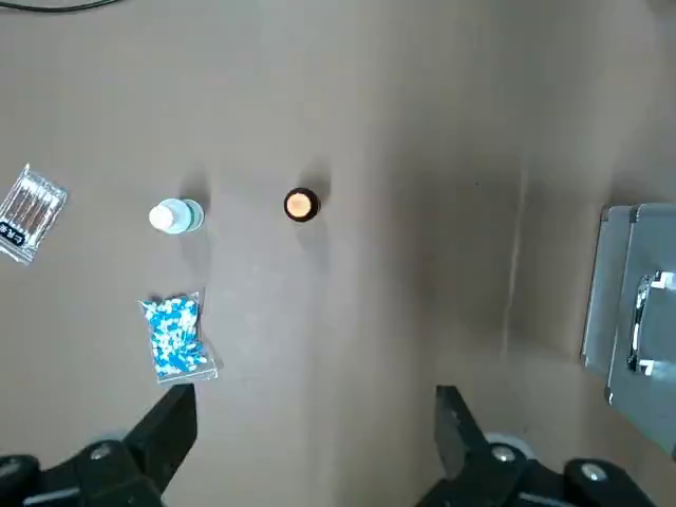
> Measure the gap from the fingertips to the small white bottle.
418 millimetres
